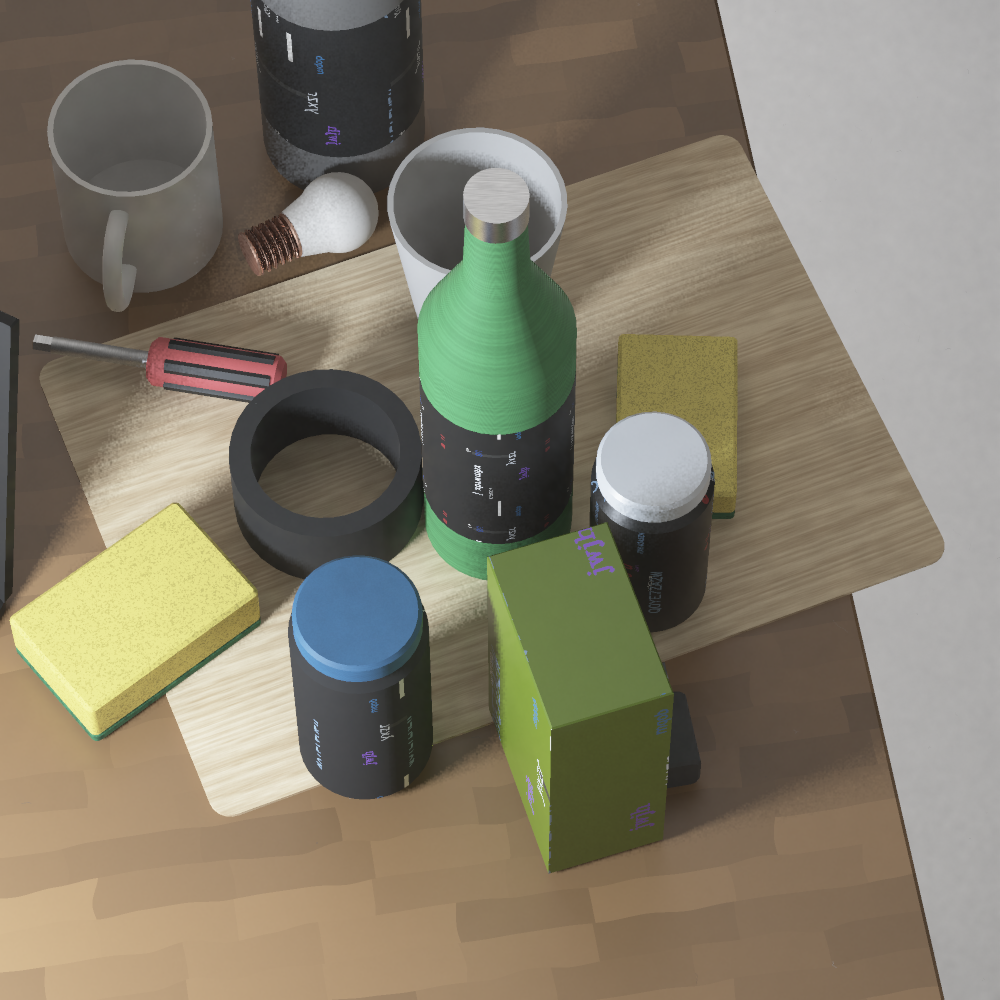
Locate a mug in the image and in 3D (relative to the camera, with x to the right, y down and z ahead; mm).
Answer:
(136,177), at (-196, -174, 2274)

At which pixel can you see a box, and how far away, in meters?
(578, 696), 1.942 meters

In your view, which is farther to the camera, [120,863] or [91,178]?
[91,178]

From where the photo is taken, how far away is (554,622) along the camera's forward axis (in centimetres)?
196.1

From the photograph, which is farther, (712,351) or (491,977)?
(712,351)

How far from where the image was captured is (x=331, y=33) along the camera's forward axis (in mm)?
2138

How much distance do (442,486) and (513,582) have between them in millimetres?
135

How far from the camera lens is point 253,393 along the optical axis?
2.19 meters

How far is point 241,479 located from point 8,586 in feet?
0.43

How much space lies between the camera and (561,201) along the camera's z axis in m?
2.14

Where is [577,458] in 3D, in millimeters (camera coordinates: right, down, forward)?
(40, -22, 2191)

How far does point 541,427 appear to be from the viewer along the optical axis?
2.03 meters

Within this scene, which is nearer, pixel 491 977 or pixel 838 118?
pixel 491 977

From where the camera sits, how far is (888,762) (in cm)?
210.9

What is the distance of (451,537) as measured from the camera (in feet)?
7.00

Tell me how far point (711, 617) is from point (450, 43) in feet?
1.25

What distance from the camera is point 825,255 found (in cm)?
302.4

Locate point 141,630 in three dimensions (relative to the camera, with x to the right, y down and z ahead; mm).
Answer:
(-178, 65, 2103)

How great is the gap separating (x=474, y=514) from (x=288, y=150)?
0.27 metres
